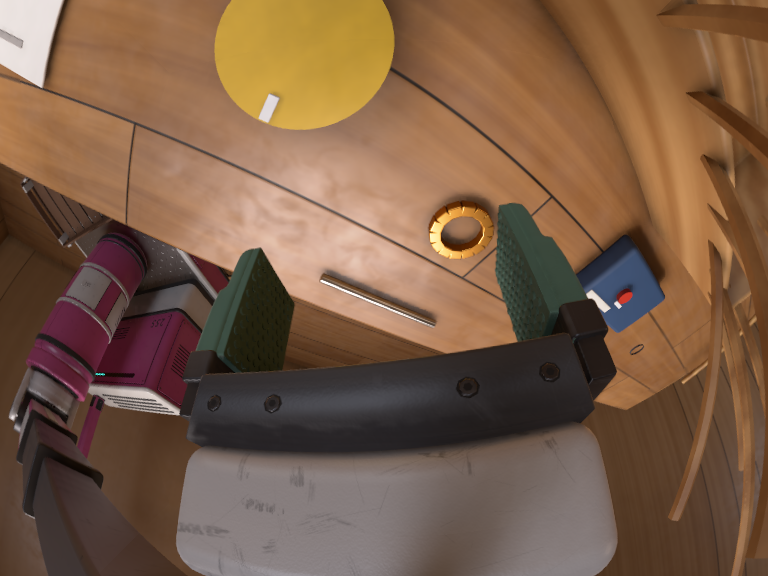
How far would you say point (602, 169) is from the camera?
0.215m

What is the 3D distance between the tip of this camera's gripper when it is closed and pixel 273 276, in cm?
4.8

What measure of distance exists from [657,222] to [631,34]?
0.736ft

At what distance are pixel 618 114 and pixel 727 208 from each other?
0.436 feet

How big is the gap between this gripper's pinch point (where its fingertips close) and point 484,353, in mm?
74

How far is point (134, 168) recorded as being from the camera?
0.668 feet

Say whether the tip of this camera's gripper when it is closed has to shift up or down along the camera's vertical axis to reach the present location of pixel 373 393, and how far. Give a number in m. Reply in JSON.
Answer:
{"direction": "down", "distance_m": 0.034}

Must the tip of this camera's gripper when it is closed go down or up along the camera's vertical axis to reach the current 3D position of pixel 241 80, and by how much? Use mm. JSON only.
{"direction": "up", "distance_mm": 103}

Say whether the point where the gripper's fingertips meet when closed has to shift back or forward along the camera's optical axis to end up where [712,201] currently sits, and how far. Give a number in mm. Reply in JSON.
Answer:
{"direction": "back", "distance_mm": 27}

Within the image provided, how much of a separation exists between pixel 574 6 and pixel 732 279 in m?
0.261

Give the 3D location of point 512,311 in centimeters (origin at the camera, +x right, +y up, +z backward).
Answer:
(4.8, -0.9, -11.3)

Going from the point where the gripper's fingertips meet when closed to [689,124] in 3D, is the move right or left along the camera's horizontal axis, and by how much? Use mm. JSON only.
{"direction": "right", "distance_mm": 147}

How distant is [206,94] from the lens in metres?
0.171

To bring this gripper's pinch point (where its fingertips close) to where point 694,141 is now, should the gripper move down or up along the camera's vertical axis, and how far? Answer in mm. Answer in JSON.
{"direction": "up", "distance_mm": 61}

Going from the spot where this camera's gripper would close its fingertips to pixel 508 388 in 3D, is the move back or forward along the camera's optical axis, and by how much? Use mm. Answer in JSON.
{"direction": "back", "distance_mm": 73}

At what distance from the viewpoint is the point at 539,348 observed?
6.2 centimetres

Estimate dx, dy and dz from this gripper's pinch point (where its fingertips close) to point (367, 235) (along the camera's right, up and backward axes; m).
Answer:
(-0.014, 0.034, -0.141)

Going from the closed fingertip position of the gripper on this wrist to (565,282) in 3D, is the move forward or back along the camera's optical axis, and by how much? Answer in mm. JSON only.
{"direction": "back", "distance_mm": 51}

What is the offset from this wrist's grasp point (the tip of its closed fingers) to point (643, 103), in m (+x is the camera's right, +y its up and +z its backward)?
(0.150, 0.095, 0.014)

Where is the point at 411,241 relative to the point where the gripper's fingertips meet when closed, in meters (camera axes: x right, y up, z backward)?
(0.024, 0.029, -0.146)
